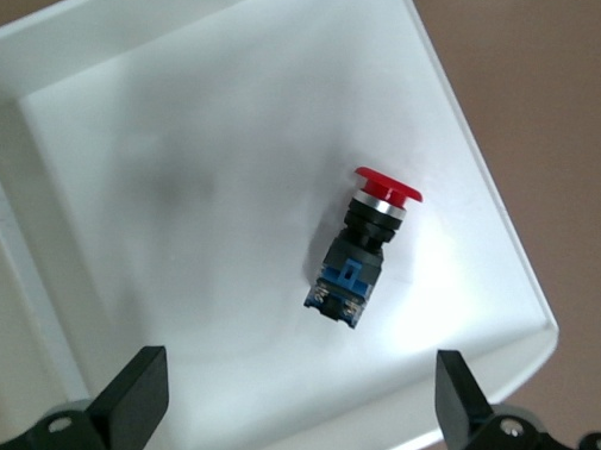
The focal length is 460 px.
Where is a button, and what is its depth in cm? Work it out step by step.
Pixel: (363, 249)
Endpoints: (327, 317), (392, 179)
Span in the image = sqrt((392 - 327)^2 + (317 - 179)^2) = 153 px
Actual span: about 7.6 cm
Distance from the camera = focal length * actual span / span in the image = 460 * 7.6 / 153 = 22.8 cm
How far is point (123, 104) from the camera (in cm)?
27.1
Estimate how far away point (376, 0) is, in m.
0.269
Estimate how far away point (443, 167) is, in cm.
26.4
